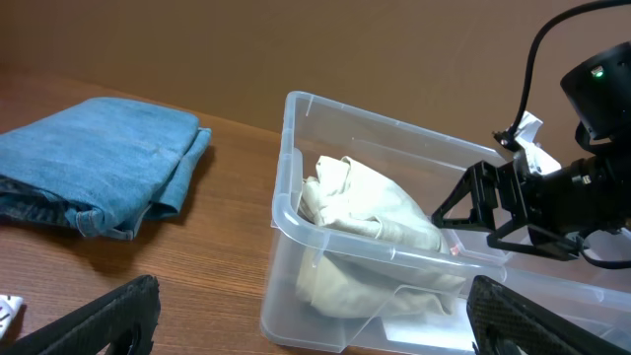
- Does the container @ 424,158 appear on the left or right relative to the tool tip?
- Right, that's it.
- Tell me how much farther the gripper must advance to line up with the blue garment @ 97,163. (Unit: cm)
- The blue garment @ 97,163: 21.1 cm.
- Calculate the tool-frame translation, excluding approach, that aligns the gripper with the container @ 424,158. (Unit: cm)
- Move 15.2 cm right and 10.1 cm down.
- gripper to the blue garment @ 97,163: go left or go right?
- Hmm, left.
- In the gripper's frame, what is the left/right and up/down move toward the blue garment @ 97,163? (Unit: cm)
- You'd move 21.3 cm left and 5.0 cm down.
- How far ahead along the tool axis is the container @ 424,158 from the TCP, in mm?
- 348 mm along the approach axis.
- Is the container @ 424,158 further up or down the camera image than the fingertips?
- In the camera image, the container @ 424,158 appears further up.
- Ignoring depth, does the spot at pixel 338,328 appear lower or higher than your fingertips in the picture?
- In the picture, the spot at pixel 338,328 appears lower than the fingertips.
